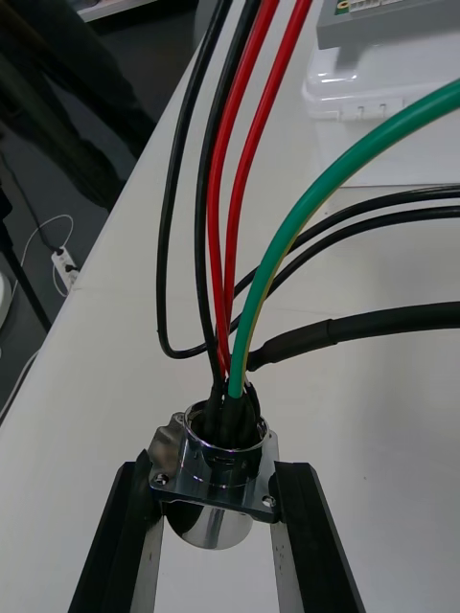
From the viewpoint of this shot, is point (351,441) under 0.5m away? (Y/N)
Y.
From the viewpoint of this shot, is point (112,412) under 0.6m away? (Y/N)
Y.
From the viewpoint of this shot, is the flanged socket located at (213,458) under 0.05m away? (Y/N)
N.
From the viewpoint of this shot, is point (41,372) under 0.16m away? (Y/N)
N.
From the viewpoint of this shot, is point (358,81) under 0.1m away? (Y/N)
N.
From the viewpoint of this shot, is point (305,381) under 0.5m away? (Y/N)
Y.
